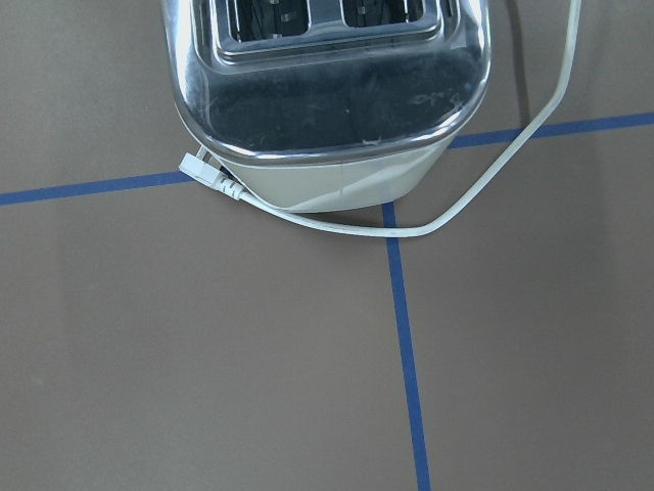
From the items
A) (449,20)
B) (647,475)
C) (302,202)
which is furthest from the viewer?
(647,475)

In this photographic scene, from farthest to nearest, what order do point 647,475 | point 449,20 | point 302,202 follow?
point 647,475
point 302,202
point 449,20

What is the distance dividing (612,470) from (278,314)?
0.956 ft

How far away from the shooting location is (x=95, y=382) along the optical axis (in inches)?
15.37

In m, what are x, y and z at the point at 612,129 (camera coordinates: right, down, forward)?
(0.236, -0.097, 0.390)

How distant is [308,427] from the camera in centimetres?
38.2

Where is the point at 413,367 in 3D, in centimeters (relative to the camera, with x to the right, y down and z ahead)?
(7.0, 9.7, 38.2)

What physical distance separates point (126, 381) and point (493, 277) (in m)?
0.31

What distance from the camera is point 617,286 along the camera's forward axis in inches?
14.99

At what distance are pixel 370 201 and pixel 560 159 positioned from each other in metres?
0.17

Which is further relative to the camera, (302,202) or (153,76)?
(153,76)

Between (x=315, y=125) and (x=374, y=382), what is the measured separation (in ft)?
0.78

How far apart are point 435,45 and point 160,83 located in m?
0.28

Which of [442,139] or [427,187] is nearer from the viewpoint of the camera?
[442,139]

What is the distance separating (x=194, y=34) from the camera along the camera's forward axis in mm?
219

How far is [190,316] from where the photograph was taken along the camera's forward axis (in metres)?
0.39

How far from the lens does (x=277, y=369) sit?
1.266ft

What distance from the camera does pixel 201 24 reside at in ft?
0.72

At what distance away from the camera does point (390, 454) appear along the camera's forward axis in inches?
14.88

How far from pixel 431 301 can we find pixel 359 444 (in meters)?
0.13

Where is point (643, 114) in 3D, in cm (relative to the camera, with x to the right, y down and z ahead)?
(26.1, -11.0, 39.0)

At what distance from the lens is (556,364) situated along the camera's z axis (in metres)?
0.38

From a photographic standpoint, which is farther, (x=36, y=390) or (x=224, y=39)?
(x=36, y=390)
